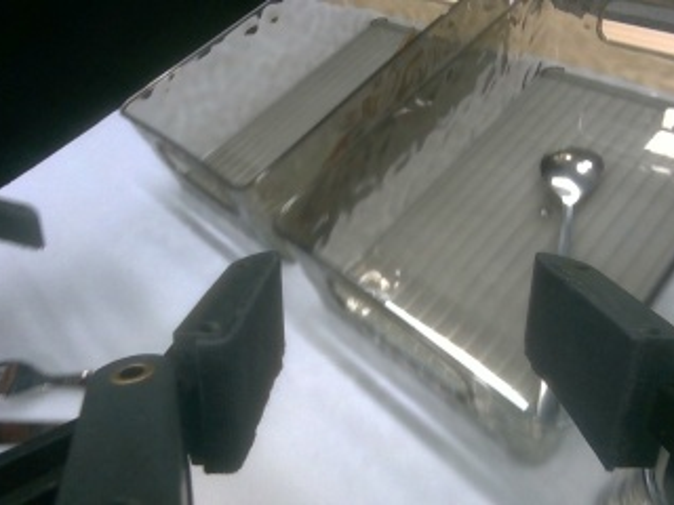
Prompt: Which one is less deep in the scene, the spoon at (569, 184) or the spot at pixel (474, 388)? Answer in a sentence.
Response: Checking the spoon at (569, 184) against the spot at pixel (474, 388), the one with less depth is the spot at pixel (474, 388).

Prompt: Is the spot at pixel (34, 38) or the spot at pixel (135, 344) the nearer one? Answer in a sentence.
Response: For the spot at pixel (34, 38) versus the spot at pixel (135, 344), closer to the camera is the spot at pixel (135, 344).

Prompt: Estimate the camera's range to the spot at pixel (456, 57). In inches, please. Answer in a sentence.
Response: Seen from the camera, the spot at pixel (456, 57) lies at a depth of 10.3 inches.

